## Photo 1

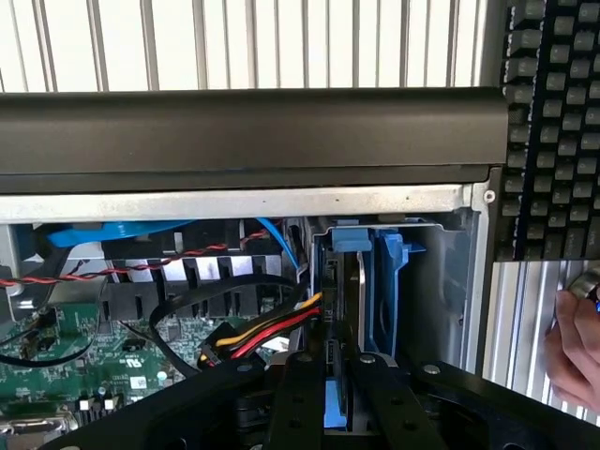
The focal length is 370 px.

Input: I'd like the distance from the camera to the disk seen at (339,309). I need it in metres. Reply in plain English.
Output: 0.176 meters.
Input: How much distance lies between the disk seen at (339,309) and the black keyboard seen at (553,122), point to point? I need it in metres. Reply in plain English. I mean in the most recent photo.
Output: It comes to 0.242 meters.
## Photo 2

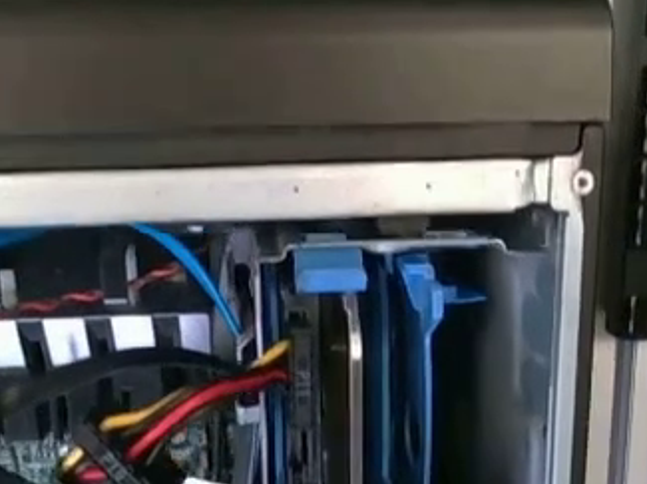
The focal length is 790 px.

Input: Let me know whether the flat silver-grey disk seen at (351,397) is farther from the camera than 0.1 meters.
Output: yep
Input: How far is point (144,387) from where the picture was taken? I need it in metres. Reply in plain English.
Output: Looks like 0.246 meters.
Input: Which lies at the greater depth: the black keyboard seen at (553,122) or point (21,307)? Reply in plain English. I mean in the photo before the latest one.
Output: The black keyboard seen at (553,122) is more distant.
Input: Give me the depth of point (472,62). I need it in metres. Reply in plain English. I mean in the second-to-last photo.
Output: Depth: 0.304 meters.
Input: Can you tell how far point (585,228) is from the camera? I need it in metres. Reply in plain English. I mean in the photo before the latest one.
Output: Depth: 0.307 meters.
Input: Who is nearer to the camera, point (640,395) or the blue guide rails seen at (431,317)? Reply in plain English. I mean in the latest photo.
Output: The blue guide rails seen at (431,317), I think.
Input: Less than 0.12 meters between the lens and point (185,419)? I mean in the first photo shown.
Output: yep
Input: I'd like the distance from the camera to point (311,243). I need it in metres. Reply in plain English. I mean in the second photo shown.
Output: 0.184 meters, roughly.
